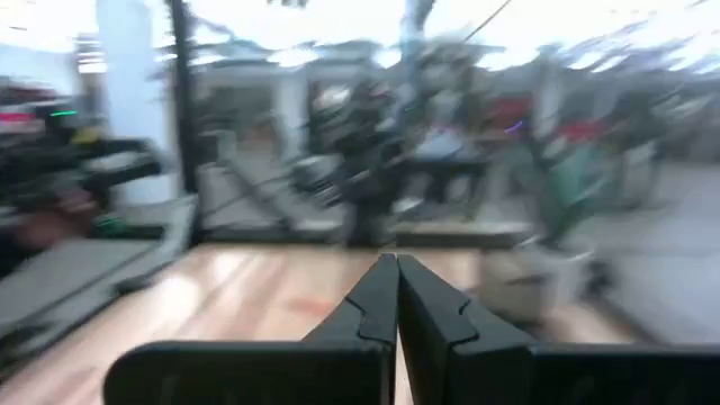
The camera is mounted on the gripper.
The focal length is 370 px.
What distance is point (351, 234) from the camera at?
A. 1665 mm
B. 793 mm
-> B
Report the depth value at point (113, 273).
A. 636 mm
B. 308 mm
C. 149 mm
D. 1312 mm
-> A
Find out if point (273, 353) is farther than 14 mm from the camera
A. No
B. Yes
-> B
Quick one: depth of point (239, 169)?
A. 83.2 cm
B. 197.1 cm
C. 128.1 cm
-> A
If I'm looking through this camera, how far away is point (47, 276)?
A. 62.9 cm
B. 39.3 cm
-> A
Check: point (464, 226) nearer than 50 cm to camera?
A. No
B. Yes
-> A
